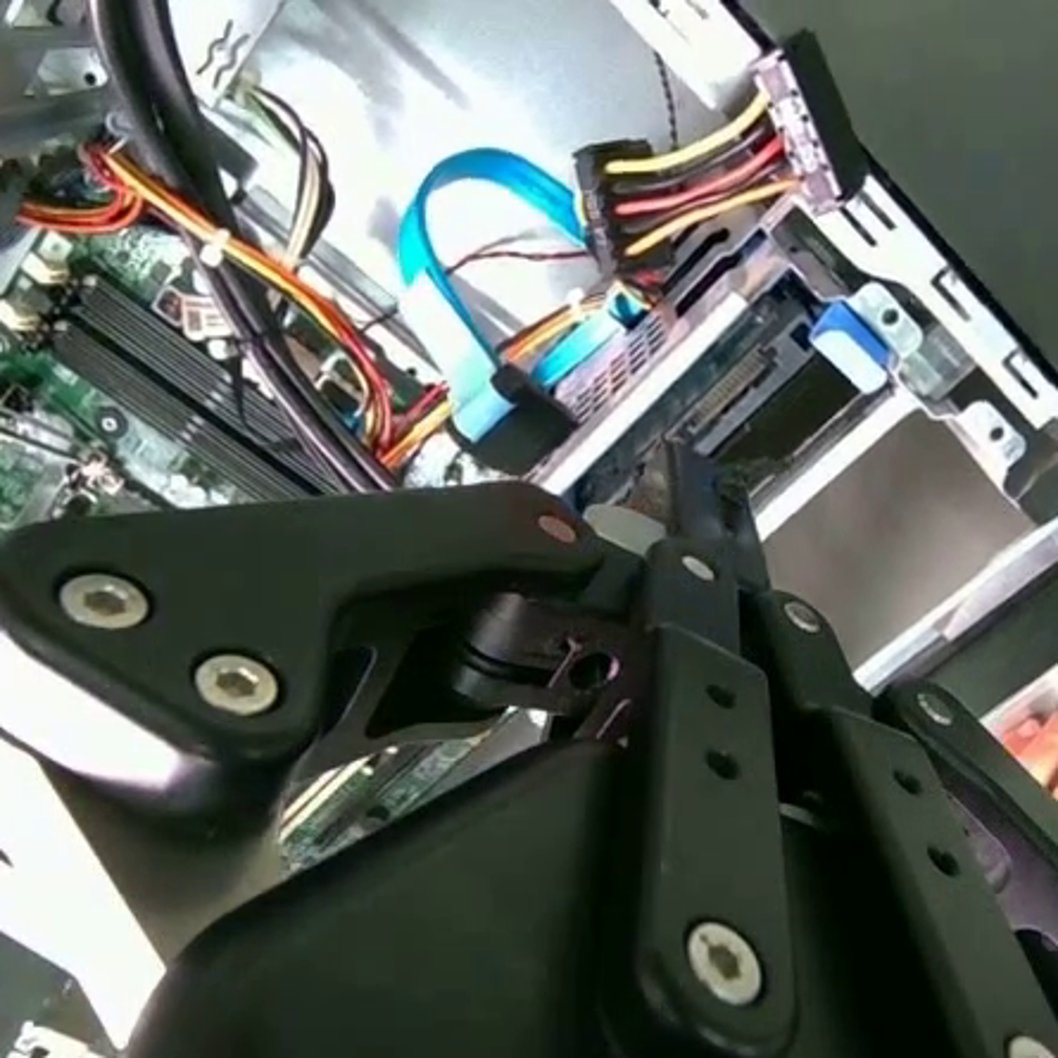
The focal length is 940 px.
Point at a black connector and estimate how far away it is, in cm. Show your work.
Position in the image: (809, 117)
Opposite edges: (782, 49), (845, 201)
Apparent size = √((845 − 782)² + (201 − 49)²) = 165 px
True size ≈ 2.3 cm
Depth = focal length × true size ÷ apparent size = 940 × 2.3 ÷ 165 = 13.1 cm
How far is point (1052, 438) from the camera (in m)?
0.19
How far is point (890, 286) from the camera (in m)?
0.18
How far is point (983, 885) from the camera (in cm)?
8.5
